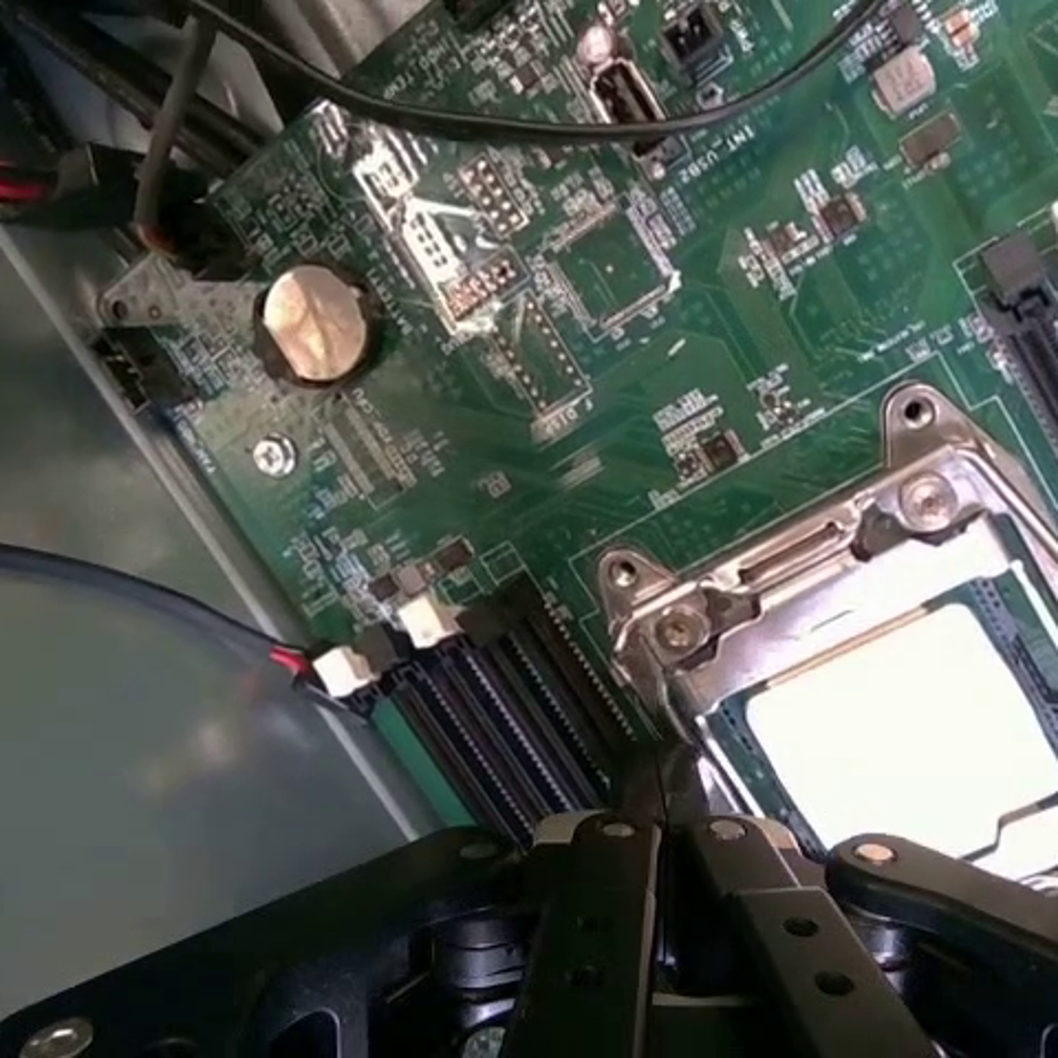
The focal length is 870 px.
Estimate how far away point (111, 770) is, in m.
0.13
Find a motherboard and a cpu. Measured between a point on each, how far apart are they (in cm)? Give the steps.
Motherboard: at (611, 331), depth ≈ 14.7 cm
Cpu: at (918, 728), depth ≈ 14.6 cm
Difference across the image ≈ 8.5 cm
Depth difference = 14.7 - 14.6 = 0.1 cm
Total distance = √(difference across the image² + depth difference²) = √(8.5² + 0.1²) = 8.5 cm
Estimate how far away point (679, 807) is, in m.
0.13
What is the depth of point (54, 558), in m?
0.13
